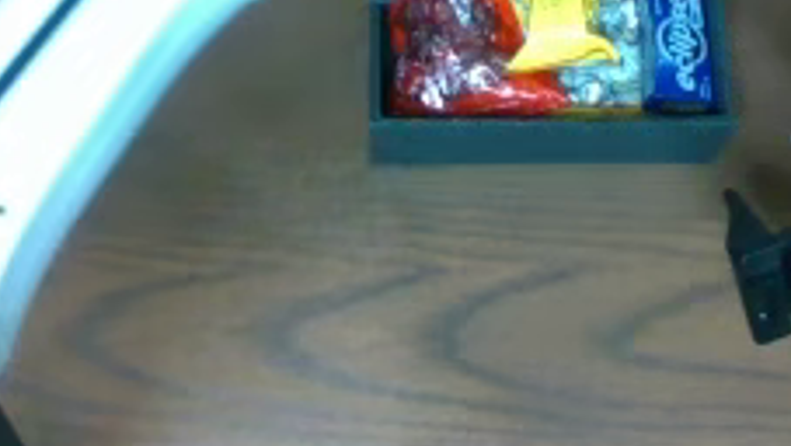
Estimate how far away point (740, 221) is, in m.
0.76
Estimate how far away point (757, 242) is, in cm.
72.9
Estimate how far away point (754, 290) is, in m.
0.74
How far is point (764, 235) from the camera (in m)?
0.73
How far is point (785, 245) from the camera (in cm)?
72.1
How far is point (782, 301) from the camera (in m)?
0.74
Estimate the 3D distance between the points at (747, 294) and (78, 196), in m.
0.36
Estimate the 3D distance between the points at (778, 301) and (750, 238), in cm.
3.6
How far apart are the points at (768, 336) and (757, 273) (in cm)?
4.7
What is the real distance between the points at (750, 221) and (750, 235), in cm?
1.8
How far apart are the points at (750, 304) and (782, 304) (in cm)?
1.6
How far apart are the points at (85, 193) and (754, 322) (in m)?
0.37
